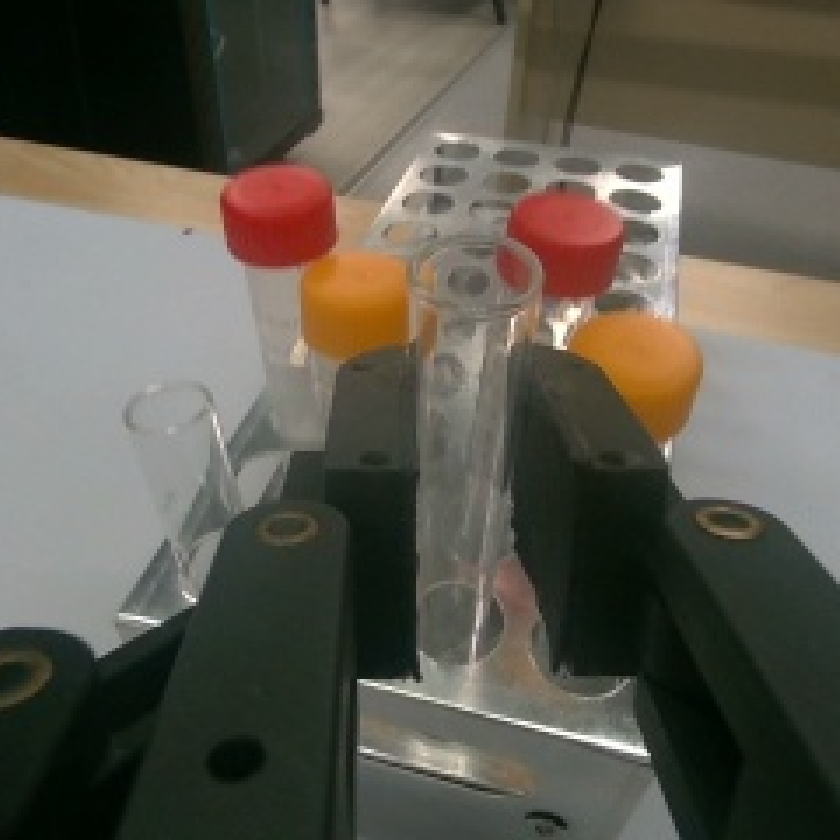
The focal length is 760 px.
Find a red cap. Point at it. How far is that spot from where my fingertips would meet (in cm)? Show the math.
Where the fingertips would meet: pixel (468, 464), depth ≈ 11.2 cm
Red cap: pixel (278, 208), depth ≈ 13.5 cm
Ahead = object depth − fingertip depth = 13.5 − 11.2 = 2.3 cm
Right of the fingertips ≈ -3.2 cm
Down from the fingertips ≈ -4.4 cm
Distance = √(ahead² + right² + down²) = √(2.3² + (-3.2)² + (-4.4)²) = 5.9 cm
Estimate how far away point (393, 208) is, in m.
0.266
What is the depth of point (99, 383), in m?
0.304
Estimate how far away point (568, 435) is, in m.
0.080
